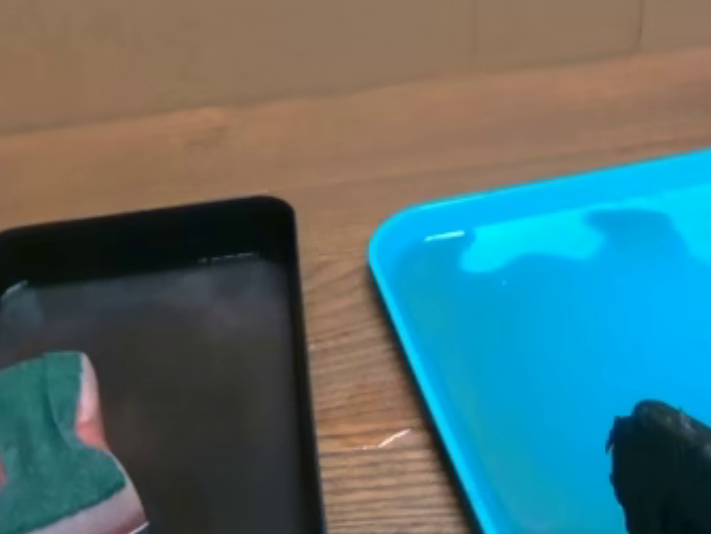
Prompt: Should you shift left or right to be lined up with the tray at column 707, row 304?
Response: right

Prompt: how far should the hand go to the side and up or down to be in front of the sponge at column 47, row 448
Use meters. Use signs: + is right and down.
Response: (-0.095, 0.140)

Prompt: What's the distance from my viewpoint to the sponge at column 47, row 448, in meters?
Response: 0.271

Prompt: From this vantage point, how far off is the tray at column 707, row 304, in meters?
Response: 0.327

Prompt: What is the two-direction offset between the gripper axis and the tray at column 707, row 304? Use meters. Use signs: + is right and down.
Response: (0.203, 0.122)

